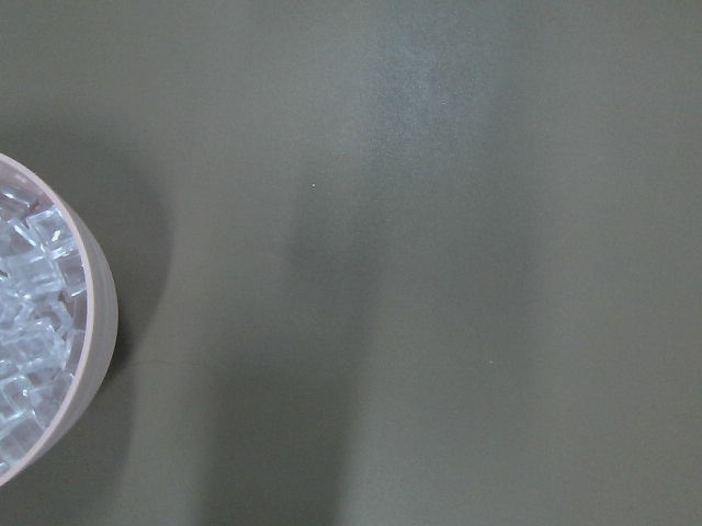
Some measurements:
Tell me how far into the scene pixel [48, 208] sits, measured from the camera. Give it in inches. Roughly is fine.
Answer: Estimated at 11 inches.
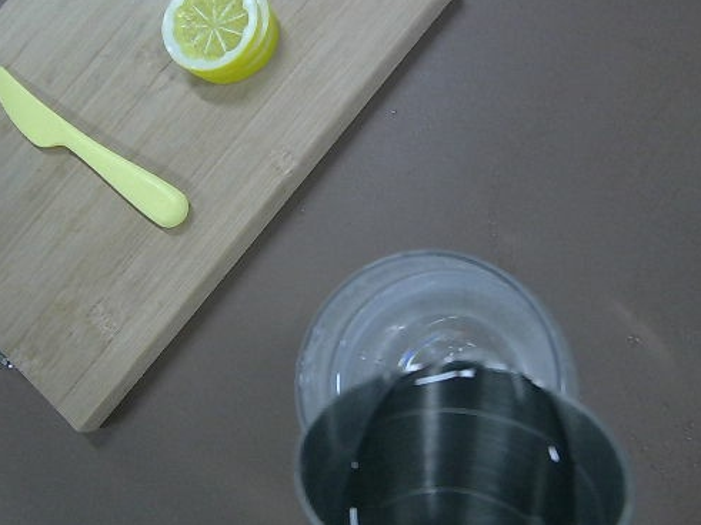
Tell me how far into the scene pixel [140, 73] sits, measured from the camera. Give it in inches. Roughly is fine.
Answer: Estimated at 16 inches.
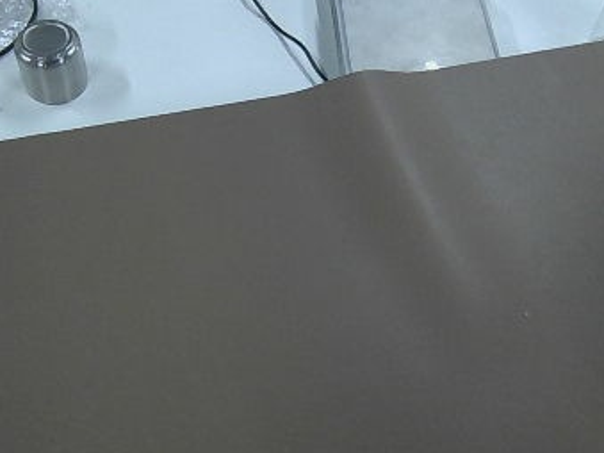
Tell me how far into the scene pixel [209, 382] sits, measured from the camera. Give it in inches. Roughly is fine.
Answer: Estimated at 19 inches.
